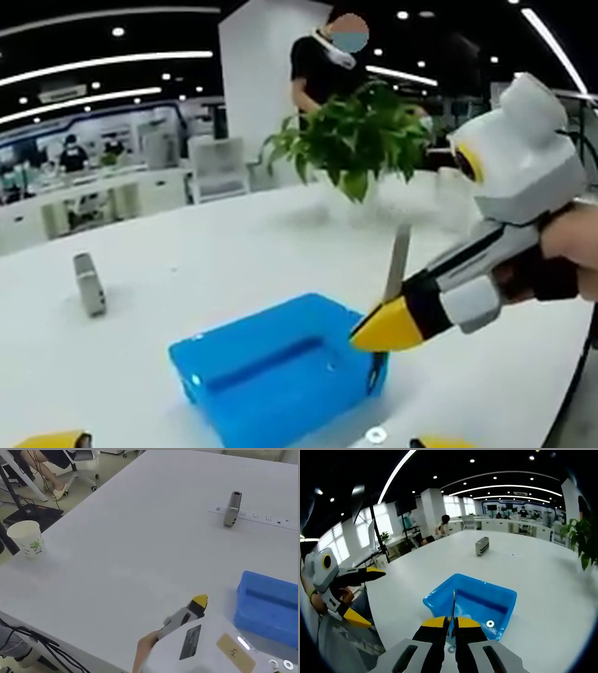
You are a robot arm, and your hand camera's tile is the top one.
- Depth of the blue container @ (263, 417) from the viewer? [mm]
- ~198 mm
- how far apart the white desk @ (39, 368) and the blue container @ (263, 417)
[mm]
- ~303 mm
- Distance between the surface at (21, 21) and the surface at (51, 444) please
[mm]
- ~3906 mm
